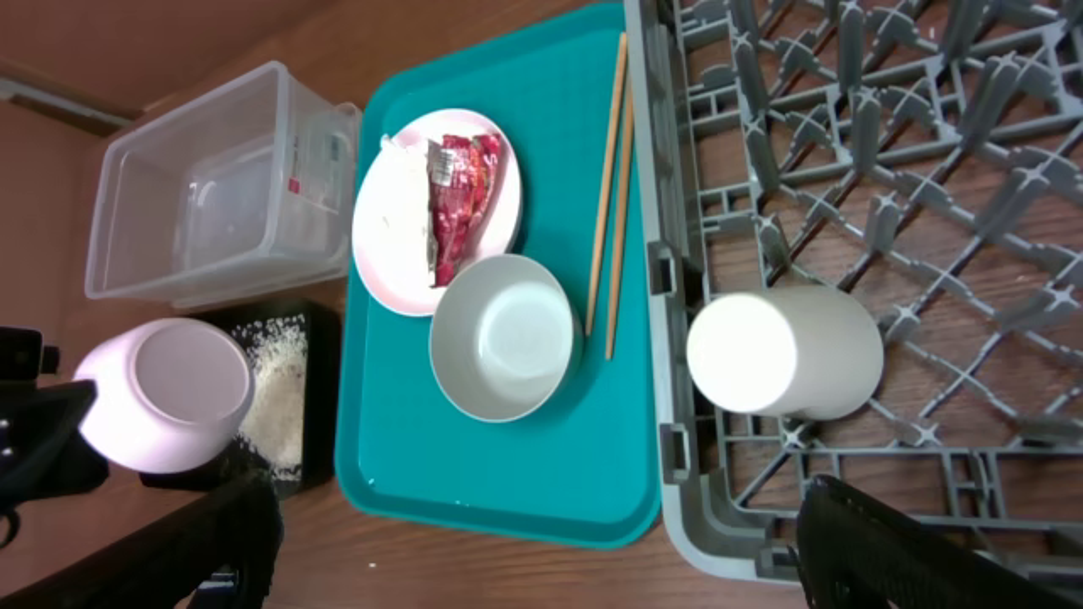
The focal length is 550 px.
Query: Judging by the image, how wide do you think the bowl at (505, 339) is, in millimetres?
Result: 113
Query: Let me know the depth of the chopstick at (599, 239). In millimetres, please.
Result: 411
Query: Estimate the camera's range to the bowl at (505, 339). In millimetres, please.
Result: 437
